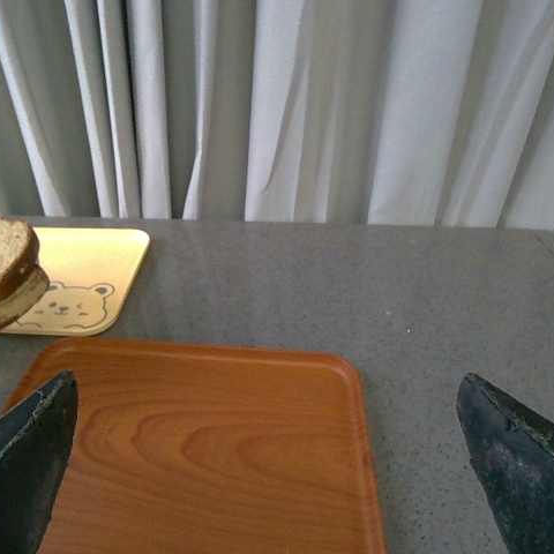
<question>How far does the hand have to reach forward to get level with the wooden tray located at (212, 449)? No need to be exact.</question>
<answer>17cm.</answer>
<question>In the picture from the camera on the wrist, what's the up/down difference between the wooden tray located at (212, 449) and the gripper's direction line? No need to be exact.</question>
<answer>Down by 23cm.</answer>
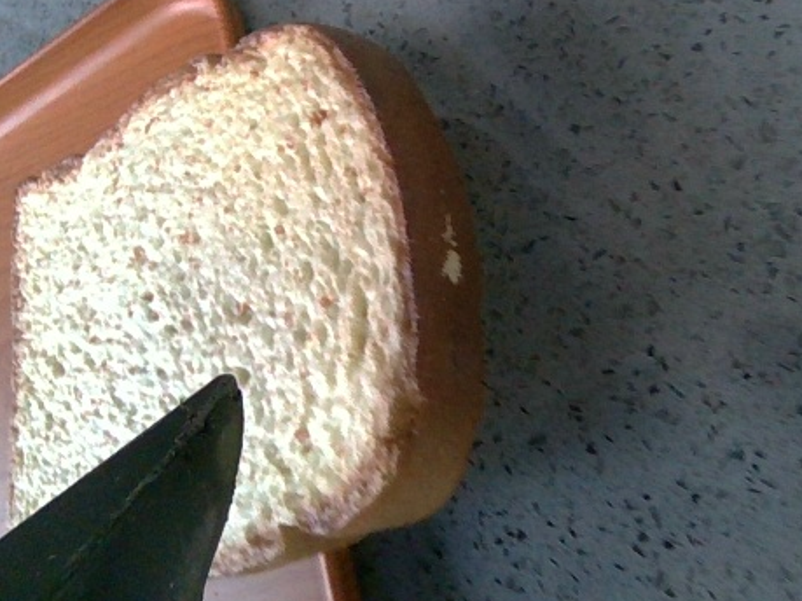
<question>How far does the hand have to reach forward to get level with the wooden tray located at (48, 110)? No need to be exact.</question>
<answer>15cm.</answer>
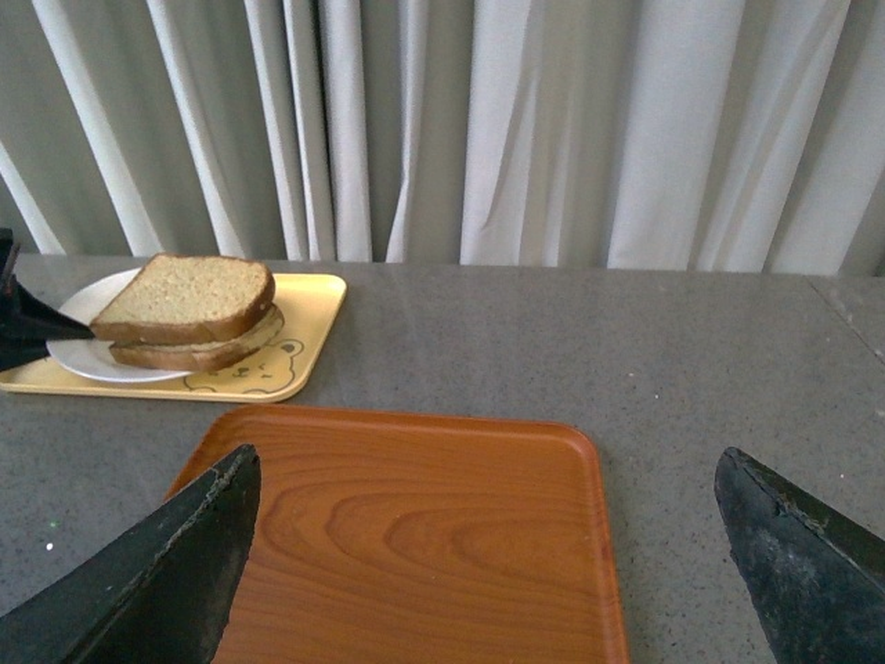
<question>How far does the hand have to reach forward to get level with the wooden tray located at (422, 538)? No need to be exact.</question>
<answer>17cm.</answer>
